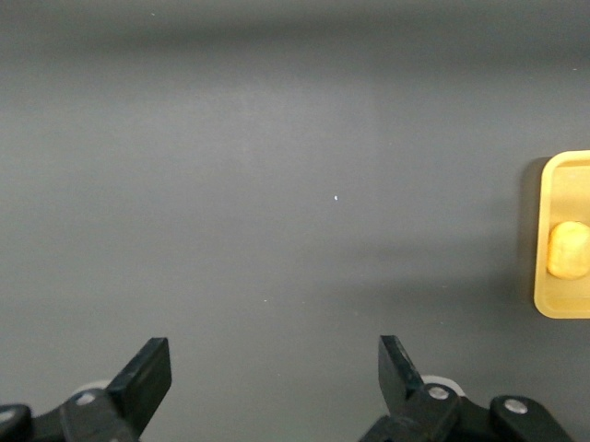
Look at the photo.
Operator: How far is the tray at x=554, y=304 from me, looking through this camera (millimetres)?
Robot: Somewhere near 580 mm.
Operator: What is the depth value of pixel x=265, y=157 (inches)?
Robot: 23.4 in.
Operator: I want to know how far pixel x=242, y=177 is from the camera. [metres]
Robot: About 0.602 m from the camera.
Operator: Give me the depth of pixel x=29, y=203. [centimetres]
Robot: Its depth is about 64.3 cm.
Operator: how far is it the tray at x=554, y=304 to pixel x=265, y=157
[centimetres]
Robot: Approximately 53.4 cm.
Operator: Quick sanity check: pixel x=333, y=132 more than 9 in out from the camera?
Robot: Yes
